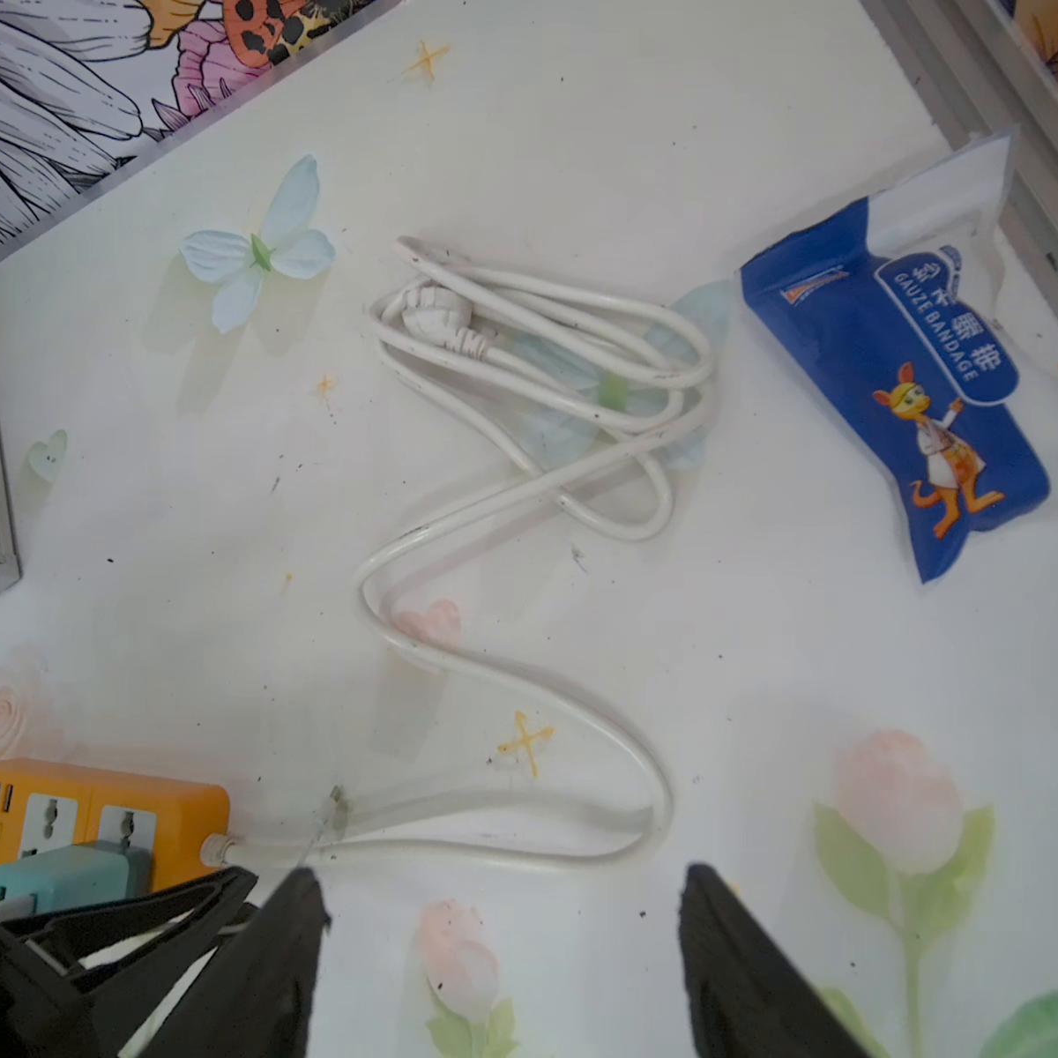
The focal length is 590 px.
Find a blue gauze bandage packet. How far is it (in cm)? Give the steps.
Location: (869, 292)
Endpoints: (869, 197), (1020, 516)
Apparent size = √((1020 − 869)² + (516 − 197)²) = 353 px
Real size ≈ 13.1 cm
Distance = focal length × real size ÷ apparent size = 590 × 13.1 ÷ 353 = 21.9 cm
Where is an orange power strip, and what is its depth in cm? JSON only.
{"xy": [17, 806], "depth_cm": 31.2}
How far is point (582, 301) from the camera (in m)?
0.291
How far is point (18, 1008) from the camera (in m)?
0.175
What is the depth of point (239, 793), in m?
0.307
